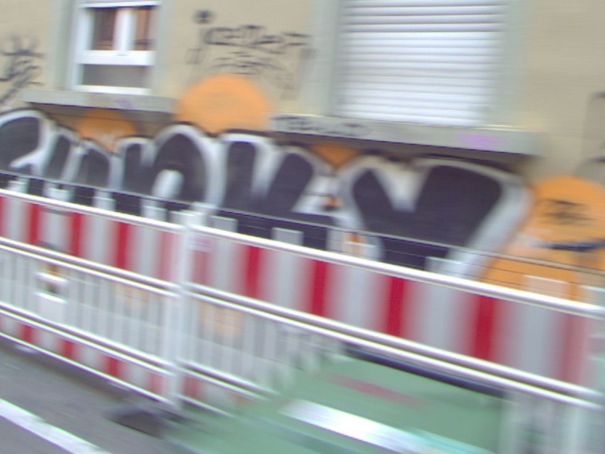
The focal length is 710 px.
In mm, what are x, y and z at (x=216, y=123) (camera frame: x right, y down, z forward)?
(-679, -788, 5584)

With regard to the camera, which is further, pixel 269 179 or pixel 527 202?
pixel 269 179

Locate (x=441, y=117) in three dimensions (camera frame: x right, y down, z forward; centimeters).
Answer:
(94, -72, 482)

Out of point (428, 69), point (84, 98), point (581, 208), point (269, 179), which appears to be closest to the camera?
point (581, 208)

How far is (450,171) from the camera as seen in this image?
455cm

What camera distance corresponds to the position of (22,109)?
270 inches

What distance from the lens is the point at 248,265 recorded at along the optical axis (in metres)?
3.49

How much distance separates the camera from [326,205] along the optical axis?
4.94m

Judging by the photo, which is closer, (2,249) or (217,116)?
(2,249)

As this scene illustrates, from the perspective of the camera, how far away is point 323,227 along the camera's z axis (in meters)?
4.87

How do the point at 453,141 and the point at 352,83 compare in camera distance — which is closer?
the point at 453,141

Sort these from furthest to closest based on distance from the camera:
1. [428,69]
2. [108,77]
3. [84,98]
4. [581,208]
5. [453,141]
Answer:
[108,77] → [84,98] → [428,69] → [453,141] → [581,208]

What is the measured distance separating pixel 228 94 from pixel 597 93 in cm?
271

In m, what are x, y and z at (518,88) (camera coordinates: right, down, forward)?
(1.32, -0.82, 4.34)

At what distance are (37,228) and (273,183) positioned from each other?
1.68 meters

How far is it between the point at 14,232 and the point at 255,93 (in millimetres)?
1996

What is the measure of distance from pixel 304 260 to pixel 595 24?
7.41 ft

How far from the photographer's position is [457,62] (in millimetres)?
4749

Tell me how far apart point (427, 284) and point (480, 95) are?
6.98 ft

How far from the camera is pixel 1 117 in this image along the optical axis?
23.2 feet

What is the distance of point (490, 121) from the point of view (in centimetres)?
453

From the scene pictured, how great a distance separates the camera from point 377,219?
15.9ft

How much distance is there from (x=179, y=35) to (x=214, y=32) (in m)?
0.44
